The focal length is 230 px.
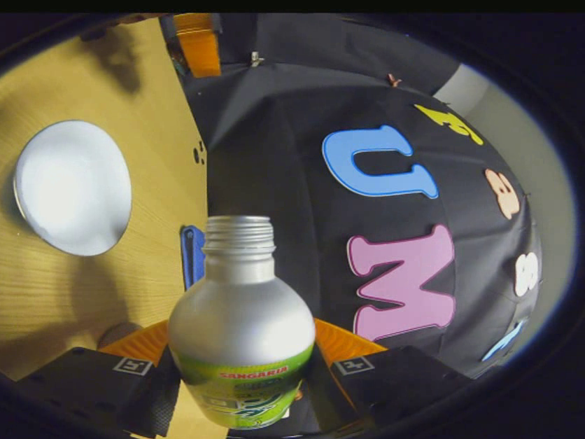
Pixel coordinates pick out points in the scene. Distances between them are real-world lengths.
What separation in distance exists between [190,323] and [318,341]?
0.06 m

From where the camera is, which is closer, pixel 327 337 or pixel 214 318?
pixel 214 318

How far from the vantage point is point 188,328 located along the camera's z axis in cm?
5.9

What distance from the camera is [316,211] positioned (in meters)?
0.57

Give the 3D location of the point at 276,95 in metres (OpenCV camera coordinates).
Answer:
(-0.024, -0.390, 0.530)

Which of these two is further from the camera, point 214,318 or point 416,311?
point 416,311

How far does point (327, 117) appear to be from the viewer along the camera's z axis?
0.55 meters

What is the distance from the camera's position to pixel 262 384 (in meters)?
0.06

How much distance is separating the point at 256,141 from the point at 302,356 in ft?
1.96

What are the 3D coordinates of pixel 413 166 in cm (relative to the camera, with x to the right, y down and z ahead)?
(35.9, -17.5, 56.3)

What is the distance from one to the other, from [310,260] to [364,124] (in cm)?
43.7

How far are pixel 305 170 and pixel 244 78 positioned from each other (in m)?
0.36

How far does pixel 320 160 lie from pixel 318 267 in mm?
312

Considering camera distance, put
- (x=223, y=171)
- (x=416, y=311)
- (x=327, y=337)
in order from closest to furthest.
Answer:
(x=327, y=337) < (x=416, y=311) < (x=223, y=171)

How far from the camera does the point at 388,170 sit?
1.876 ft

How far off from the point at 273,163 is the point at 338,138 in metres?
0.20

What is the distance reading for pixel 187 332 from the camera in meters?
0.06

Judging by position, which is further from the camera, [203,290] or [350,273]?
[350,273]

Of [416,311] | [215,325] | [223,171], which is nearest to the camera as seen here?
[215,325]

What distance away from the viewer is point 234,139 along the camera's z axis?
1.882ft

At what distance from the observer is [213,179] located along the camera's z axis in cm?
59.4

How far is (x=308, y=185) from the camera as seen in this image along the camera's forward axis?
1.936ft

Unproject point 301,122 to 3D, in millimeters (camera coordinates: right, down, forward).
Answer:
(38, -299, 555)
